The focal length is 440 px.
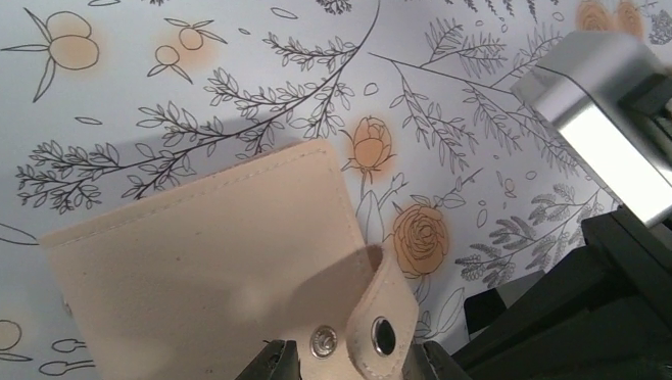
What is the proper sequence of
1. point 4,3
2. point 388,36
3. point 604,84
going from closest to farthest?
point 604,84 < point 4,3 < point 388,36

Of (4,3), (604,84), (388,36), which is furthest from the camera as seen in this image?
(388,36)

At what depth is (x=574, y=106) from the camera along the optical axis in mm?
91

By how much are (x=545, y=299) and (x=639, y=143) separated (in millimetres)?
60

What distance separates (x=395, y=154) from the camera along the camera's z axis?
163 mm

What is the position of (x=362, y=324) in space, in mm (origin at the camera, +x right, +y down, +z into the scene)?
(6, 33, 109)

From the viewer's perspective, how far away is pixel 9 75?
107mm

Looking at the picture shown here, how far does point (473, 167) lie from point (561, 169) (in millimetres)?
61

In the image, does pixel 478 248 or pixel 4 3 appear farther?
pixel 478 248

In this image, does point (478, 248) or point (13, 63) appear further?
point (478, 248)

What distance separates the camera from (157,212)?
10.0 cm

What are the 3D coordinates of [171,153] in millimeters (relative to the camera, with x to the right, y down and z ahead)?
(-45, -10, 123)

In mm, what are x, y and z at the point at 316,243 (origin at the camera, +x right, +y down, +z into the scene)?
(-5, 15, 121)

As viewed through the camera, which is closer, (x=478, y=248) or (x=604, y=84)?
(x=604, y=84)

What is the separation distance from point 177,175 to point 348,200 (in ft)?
0.159

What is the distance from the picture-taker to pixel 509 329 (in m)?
0.131

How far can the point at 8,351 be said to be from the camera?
10.0 centimetres

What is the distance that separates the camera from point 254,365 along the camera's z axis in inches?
3.10

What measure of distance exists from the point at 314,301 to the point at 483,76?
129mm

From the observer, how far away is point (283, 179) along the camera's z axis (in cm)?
11.6

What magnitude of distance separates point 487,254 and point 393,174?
5.7 centimetres

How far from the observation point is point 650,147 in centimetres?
8.9

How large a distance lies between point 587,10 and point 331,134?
0.186m
